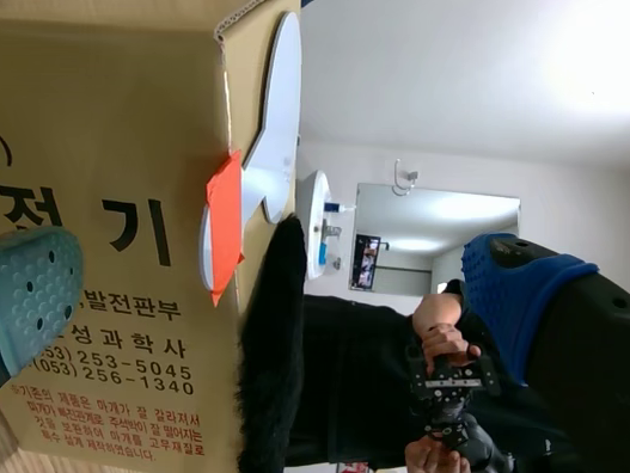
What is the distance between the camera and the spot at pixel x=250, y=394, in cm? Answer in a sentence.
The spot at pixel x=250, y=394 appears at a camera distance of 15.1 centimetres.
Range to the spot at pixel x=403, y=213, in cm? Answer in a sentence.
The spot at pixel x=403, y=213 has a depth from the camera of 271.2 centimetres.
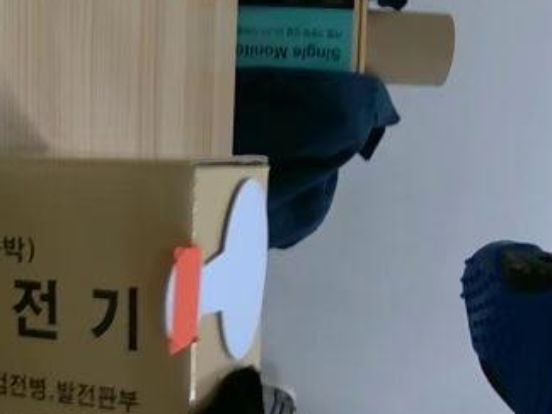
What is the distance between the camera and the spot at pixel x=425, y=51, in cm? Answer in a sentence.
The spot at pixel x=425, y=51 appears at a camera distance of 73.9 centimetres.
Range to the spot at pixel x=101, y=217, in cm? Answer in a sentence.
The spot at pixel x=101, y=217 has a depth from the camera of 20.9 centimetres.
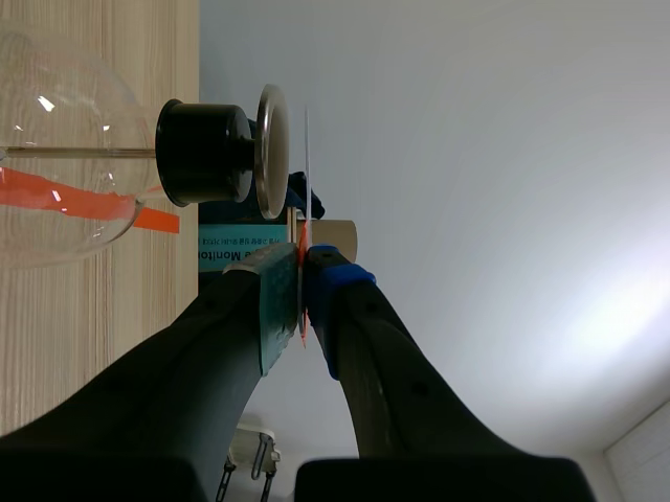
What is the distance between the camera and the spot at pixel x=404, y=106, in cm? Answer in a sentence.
The spot at pixel x=404, y=106 appears at a camera distance of 96.1 centimetres.
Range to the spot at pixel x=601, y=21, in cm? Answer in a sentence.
The spot at pixel x=601, y=21 has a depth from the camera of 83.3 centimetres.
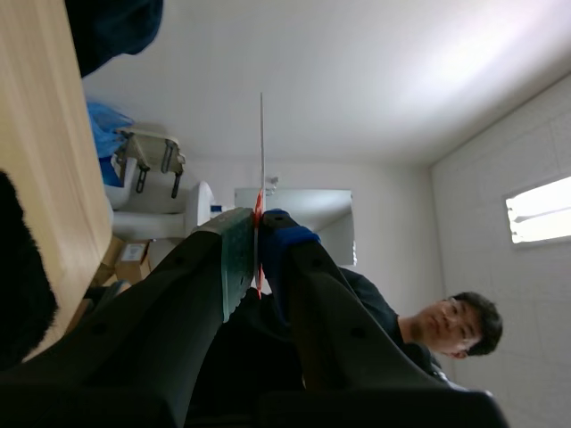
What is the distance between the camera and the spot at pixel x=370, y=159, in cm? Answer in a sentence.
The spot at pixel x=370, y=159 appears at a camera distance of 263.3 centimetres.
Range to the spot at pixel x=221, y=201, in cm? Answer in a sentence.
The spot at pixel x=221, y=201 has a depth from the camera of 261.4 centimetres.
